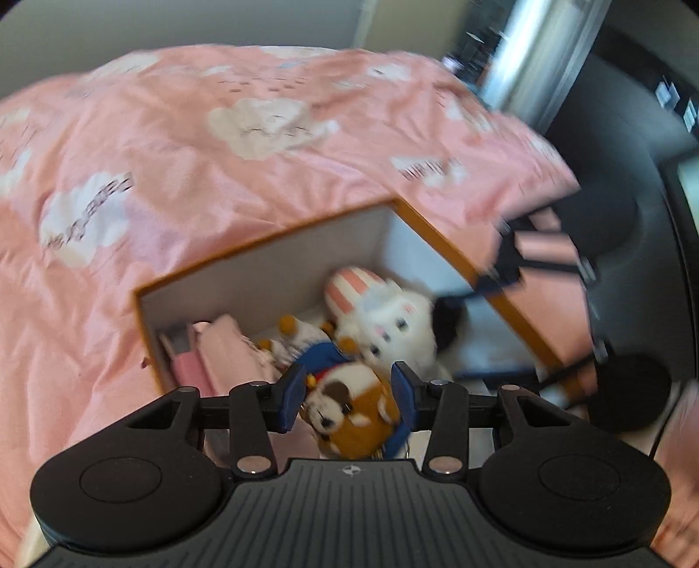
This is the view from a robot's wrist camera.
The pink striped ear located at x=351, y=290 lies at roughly 0.27 metres from the camera.
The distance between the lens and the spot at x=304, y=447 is 0.17 metres.
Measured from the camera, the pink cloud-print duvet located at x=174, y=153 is 0.32 metres away.
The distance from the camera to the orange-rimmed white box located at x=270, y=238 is 0.21 metres.
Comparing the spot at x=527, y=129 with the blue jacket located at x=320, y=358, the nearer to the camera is the blue jacket located at x=320, y=358.
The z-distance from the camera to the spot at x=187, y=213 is 0.30 metres.
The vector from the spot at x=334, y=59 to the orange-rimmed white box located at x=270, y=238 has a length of 0.84 metres.
